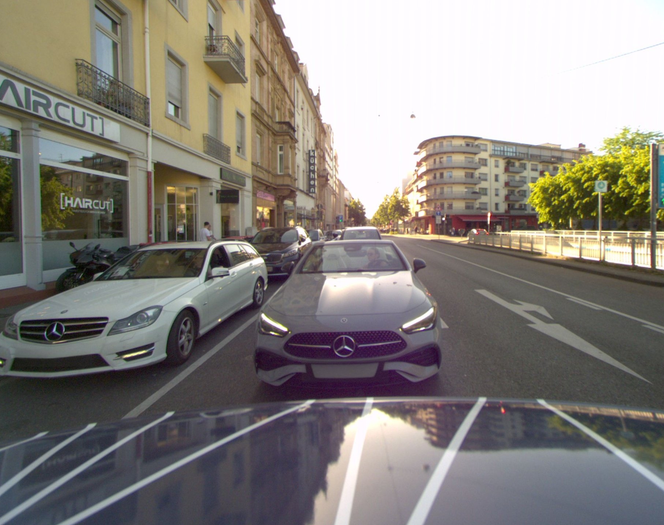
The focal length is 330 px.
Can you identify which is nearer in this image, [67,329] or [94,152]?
[67,329]

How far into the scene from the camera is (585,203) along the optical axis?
2585 cm

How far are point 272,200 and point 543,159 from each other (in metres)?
64.2

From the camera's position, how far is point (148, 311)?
4140 millimetres

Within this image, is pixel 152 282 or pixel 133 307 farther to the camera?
pixel 152 282

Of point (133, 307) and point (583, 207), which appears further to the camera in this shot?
point (583, 207)

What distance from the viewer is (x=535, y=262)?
14.4 meters

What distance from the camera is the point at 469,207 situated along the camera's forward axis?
187 feet

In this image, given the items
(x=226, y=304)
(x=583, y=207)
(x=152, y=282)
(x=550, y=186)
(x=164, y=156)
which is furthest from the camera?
(x=550, y=186)

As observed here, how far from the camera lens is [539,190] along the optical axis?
3026cm

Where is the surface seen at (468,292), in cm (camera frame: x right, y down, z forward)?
(343, 75, 805)

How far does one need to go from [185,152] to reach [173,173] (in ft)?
6.49

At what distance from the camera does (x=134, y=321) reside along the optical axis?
3.91 metres

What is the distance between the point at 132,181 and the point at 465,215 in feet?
187

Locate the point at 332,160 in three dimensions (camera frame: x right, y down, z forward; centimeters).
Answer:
(33, -1950, 6260)

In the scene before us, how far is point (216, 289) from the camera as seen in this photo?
5.23m

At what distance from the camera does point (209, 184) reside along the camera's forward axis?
14.7m

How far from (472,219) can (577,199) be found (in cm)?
3009

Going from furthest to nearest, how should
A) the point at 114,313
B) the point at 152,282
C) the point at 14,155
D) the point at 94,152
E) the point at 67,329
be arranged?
the point at 94,152
the point at 14,155
the point at 152,282
the point at 114,313
the point at 67,329

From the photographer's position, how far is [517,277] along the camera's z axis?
406 inches

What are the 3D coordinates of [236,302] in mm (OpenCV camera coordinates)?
(-1552, 650, 5943)

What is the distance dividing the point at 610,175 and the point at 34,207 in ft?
108

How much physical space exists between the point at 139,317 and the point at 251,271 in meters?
2.89
